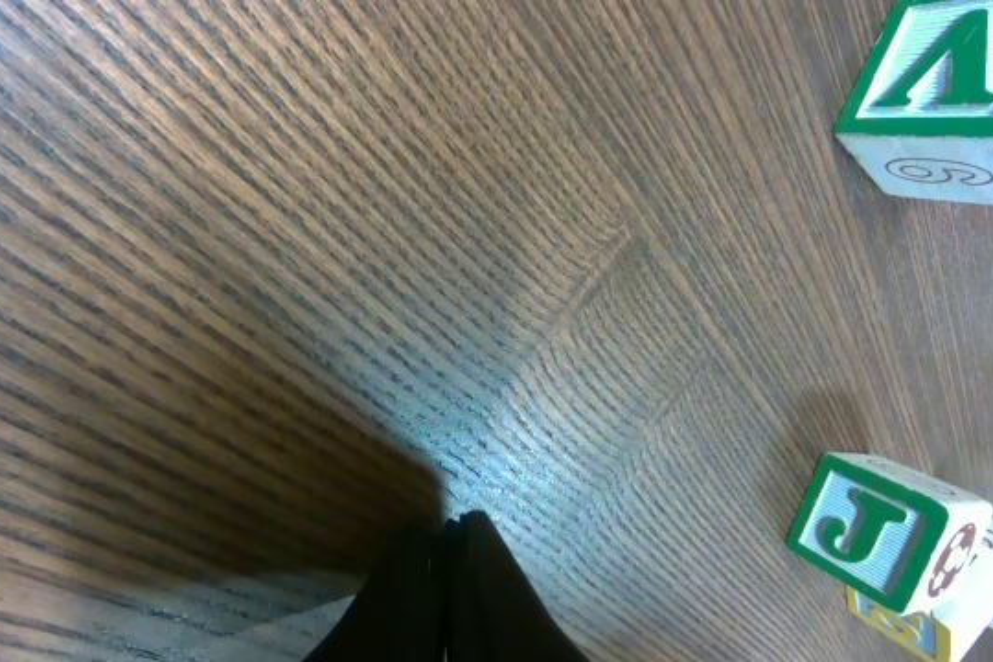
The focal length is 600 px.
the green-J cube at pixel x=889, y=526 range from camera ... 6 inches.
the pale figure cube at pixel x=933, y=125 in-plane gripper correction ... Right: 3 inches, up: 2 inches.
left or right from the fingertips to the green-J cube at pixel x=889, y=526 ... Right.
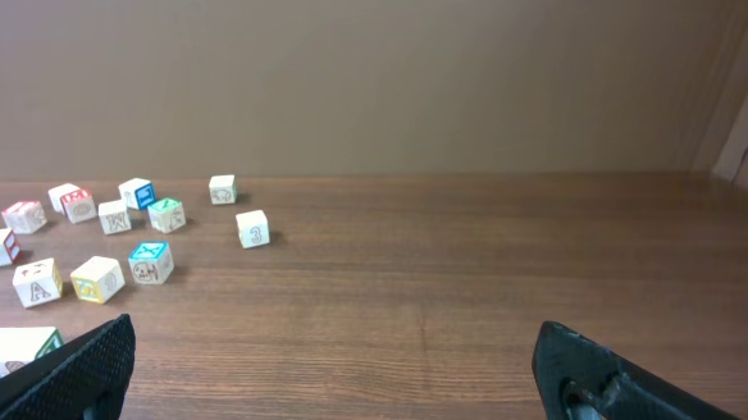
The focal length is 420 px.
the drawing at pixel x=40, y=293 range from camera ... 15 inches.
left or right from the fingertips to the drawing at pixel x=40, y=293 ... Left.
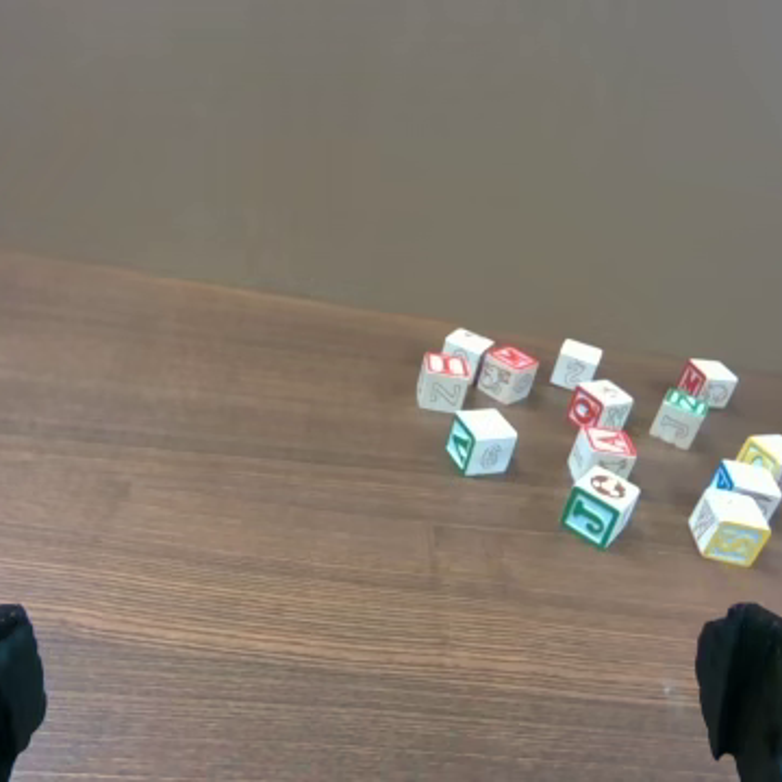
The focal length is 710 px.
the red-lettered cube at pixel x=507, y=368 range from camera ... 20 inches.
left or right from the fingertips to the red-lettered cube at pixel x=507, y=368 ... Right.
